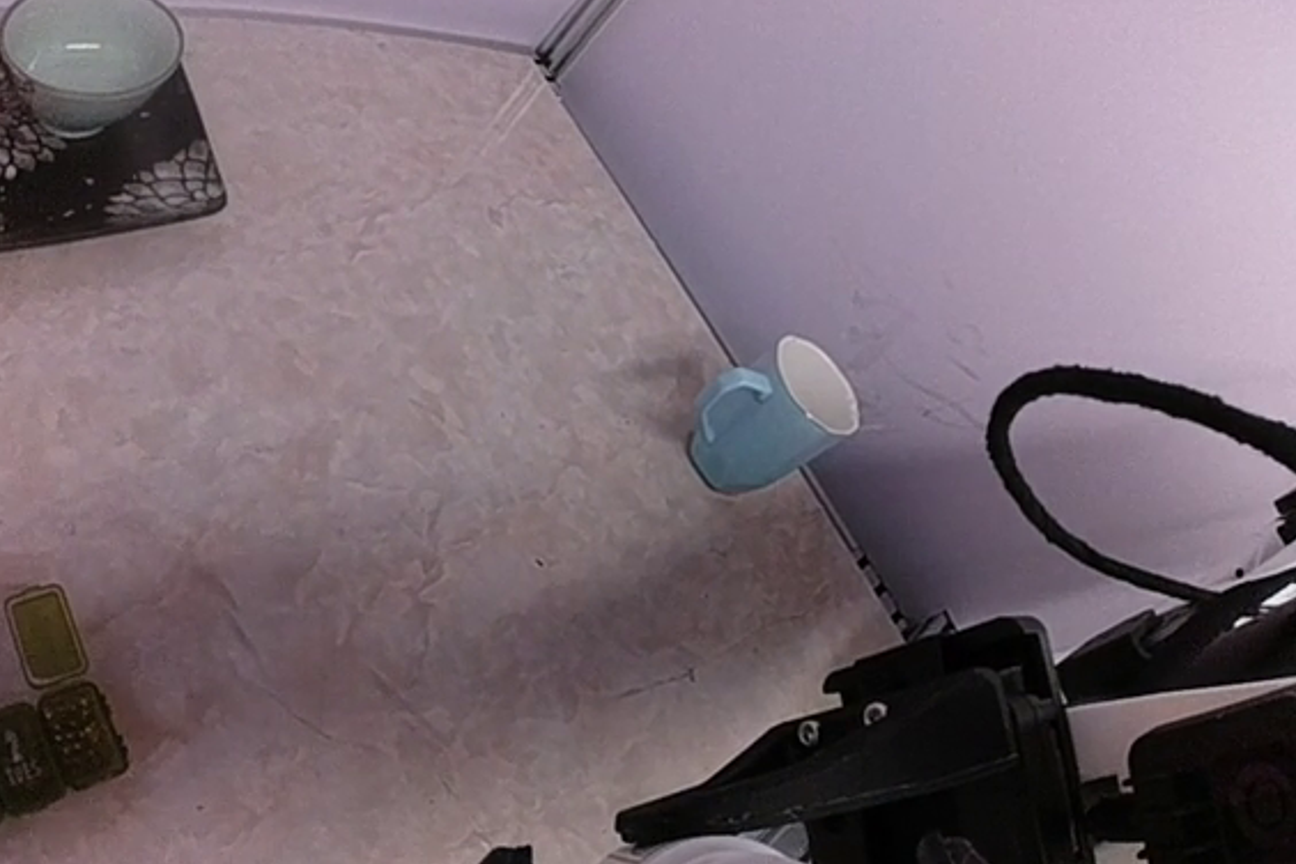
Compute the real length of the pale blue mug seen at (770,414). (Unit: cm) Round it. Somewhere around 13 cm.
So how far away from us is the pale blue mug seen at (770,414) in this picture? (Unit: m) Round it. 0.55 m.
